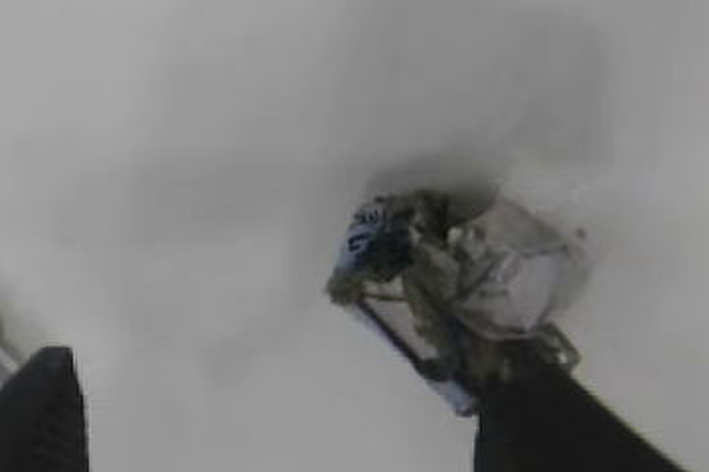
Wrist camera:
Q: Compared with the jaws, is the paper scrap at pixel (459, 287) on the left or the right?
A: Right.
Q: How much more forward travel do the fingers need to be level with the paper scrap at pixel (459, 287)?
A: 22mm.
